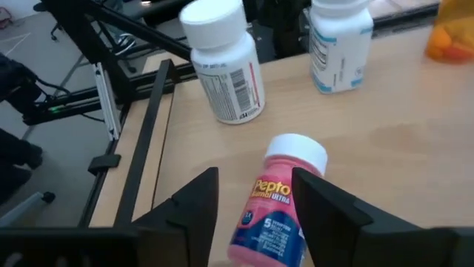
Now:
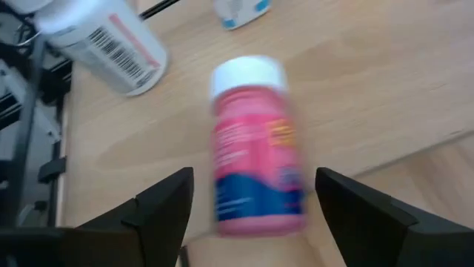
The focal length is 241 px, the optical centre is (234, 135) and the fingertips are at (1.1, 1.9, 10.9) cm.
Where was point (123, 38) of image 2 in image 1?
[250, 79]
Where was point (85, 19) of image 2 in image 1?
[236, 62]
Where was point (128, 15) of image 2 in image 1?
[256, 64]
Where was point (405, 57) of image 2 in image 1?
out of view
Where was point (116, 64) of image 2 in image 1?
[237, 96]
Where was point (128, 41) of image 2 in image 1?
[252, 82]
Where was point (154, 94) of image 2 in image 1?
[248, 128]
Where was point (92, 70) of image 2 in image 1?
[211, 94]
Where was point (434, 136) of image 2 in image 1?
out of view
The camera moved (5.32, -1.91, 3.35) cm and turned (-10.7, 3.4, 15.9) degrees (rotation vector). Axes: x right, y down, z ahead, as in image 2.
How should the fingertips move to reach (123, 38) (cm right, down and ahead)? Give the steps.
Same point in image 1: (250, 79)
Lens distortion: small
Without the rotation = (250, 79) rotated by (10.7, -3.4, -15.9) degrees = (213, 29)
Shift in x = 213 - 123 = 90 px
Pixels from centre = 213 - 234 = -21 px
Depth = (focal length * move right - pixels from centre * move ahead) / shift = (241 * 5.32 - (-21) * 3.35) / 90 = (1282.12 - (-70.35)) / 90 = 1352.47 / 90 = 15.0 cm
Right of the camera = (x - centre x) * depth / focal length = (123 - 234) * 15.0 / 241 = -6.9 cm
Down from the camera = (y - centre y) * depth / focal length = (38 - 135) * 15.0 / 241 = -6.0 cm
From the fingertips = (right, down, depth) - fingertips = (-6.9, -6.0, 15.0) - (1.1, 1.9, 10.9) = (-8.0, -7.9, 4.1) cm
Between the fingers? no
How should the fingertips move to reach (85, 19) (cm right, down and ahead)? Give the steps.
Same point in image 1: (236, 62)
Lens distortion: small
Without the rotation = (236, 62) rotated by (10.7, -3.4, -15.9) degrees = (193, 14)
Shift in x = 193 - 85 = 108 px
Pixels from centre = 193 - 234 = -41 px
Depth = (focal length * move right - pixels from centre * move ahead) / shift = (241 * 5.32 - (-41) * 3.35) / 108 = (1282.12 - (-137.35)) / 108 = 1419.47 / 108 = 13.1 cm
Right of the camera = (x - centre x) * depth / focal length = (85 - 234) * 13.1 / 241 = -8.1 cm
Down from the camera = (y - centre y) * depth / focal length = (19 - 135) * 13.1 / 241 = -6.3 cm
From the fingertips = (right, down, depth) - fingertips = (-8.1, -6.3, 13.1) - (1.1, 1.9, 10.9) = (-9.2, -8.2, 2.2) cm
Between the fingers? no
